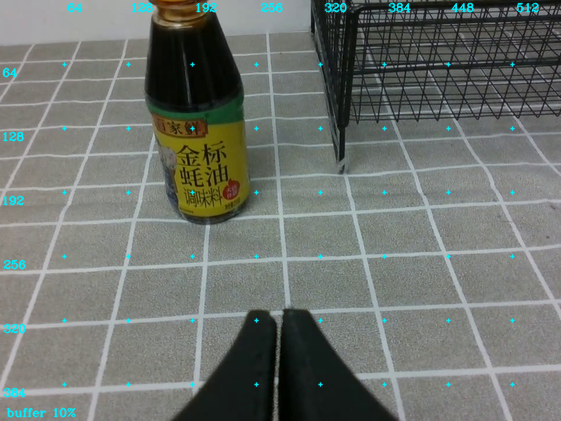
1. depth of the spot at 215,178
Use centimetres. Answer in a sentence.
Relative to the camera, the spot at 215,178 sits at a depth of 32.3 cm.
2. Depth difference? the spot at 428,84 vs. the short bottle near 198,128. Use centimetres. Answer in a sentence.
Relative to the camera, the spot at 428,84 is deeper than the short bottle near 198,128 by 19.1 cm.
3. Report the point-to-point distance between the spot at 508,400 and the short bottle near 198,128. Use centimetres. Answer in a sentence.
The short bottle near 198,128 lies at a distance from the spot at 508,400 of about 21.0 cm.
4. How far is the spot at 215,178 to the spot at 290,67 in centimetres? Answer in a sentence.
The segment joining the spot at 215,178 and the spot at 290,67 has a length of 23.4 cm.
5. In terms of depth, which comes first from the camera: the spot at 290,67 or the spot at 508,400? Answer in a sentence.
Comparing how far the spot at 290,67 and the spot at 508,400 are from the camera, the nearer is the spot at 508,400.
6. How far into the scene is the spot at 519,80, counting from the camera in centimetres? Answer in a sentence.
The distance between the camera and the spot at 519,80 comes out to 48.8 cm.
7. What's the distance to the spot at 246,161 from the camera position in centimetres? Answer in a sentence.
The spot at 246,161 has a depth from the camera of 34.2 cm.
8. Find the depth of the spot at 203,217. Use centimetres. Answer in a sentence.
Measured from the camera, the spot at 203,217 is 34.3 cm away.
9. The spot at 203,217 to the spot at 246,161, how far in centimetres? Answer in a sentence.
The real-world distance between the spot at 203,217 and the spot at 246,161 is approximately 4.6 cm.
